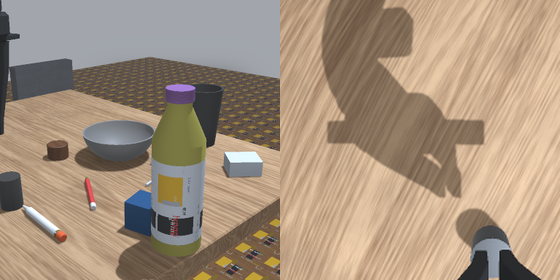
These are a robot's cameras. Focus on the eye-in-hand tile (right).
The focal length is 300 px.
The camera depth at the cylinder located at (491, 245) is 19.7 centimeters.
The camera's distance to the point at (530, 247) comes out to 23.2 centimeters.
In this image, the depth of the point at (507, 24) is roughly 25.0 centimeters.
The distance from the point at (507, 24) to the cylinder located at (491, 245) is 18.8 centimeters.
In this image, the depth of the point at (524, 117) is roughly 24.1 centimeters.
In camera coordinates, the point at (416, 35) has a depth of 26.6 centimeters.
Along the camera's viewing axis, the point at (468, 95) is 25.2 centimeters out.
